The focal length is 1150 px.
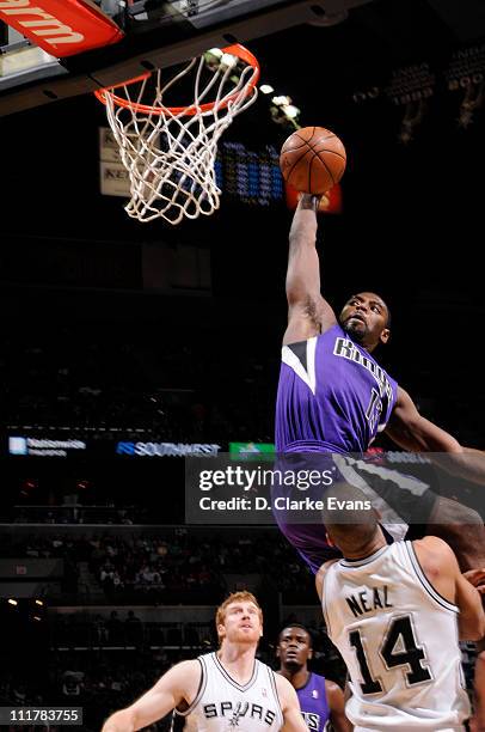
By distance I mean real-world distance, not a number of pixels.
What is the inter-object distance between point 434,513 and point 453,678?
1062 millimetres

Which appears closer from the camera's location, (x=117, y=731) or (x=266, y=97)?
(x=117, y=731)

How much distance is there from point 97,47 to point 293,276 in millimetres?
1262

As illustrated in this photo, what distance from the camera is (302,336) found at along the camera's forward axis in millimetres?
4766

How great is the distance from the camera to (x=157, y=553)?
16.6 meters

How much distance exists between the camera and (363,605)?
3654mm

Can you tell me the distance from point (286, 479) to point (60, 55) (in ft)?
6.60

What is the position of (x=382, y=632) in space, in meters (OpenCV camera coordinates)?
(0.44, 0.84, 3.62)

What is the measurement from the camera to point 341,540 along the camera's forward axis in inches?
144

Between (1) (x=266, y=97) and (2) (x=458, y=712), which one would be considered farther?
(1) (x=266, y=97)

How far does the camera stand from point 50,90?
495 centimetres

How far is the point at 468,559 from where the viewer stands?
4.38 meters

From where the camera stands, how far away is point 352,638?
12.1 ft

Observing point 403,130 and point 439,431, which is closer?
point 439,431

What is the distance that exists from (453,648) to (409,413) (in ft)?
5.37

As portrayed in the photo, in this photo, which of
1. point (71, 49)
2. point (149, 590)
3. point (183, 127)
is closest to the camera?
point (71, 49)

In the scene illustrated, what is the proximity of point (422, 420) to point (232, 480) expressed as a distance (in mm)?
7185

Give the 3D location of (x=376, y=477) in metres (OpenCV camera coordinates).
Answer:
(0.57, 0.47, 4.84)

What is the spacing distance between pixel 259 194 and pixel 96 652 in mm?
6125

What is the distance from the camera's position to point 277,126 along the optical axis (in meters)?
13.4

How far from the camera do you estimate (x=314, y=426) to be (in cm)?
461

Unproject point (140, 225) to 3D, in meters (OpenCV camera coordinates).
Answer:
(-1.45, -1.99, 16.31)

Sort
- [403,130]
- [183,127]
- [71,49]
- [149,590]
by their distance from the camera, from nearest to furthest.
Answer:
[71,49]
[183,127]
[403,130]
[149,590]
